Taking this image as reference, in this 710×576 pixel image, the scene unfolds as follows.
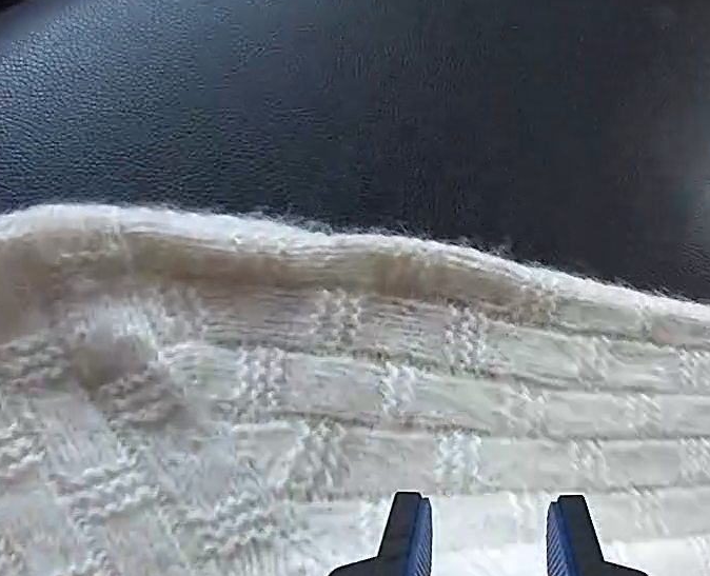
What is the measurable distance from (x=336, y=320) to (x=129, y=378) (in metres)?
0.05

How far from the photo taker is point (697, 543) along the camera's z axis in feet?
0.53

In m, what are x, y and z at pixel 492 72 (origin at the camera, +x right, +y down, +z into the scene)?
(0.046, -0.077, 0.217)

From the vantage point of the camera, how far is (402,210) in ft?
0.63

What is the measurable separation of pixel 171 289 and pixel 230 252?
0.67 inches

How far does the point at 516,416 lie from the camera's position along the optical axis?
6.59 inches

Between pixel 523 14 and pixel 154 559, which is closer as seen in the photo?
pixel 154 559

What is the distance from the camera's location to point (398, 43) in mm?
212

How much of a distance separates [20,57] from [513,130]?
0.17 metres

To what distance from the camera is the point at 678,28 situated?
9.93 inches

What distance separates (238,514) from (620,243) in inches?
5.89

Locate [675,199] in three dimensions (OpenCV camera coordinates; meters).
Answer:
(0.118, -0.035, 0.218)

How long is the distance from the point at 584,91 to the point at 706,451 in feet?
0.45

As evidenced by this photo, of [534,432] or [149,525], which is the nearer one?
[149,525]

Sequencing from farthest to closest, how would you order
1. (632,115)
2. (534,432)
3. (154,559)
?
(632,115)
(534,432)
(154,559)

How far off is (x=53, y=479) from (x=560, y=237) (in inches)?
6.49

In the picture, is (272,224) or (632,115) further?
(632,115)

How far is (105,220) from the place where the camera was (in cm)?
15.1

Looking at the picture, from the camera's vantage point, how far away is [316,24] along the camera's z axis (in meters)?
0.21

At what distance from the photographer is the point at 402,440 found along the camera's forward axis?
0.16 meters

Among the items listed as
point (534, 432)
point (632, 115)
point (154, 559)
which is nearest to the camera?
point (154, 559)

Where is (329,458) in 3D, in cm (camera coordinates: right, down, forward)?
(-0.7, 4.1, 15.3)

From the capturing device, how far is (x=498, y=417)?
16.6 centimetres
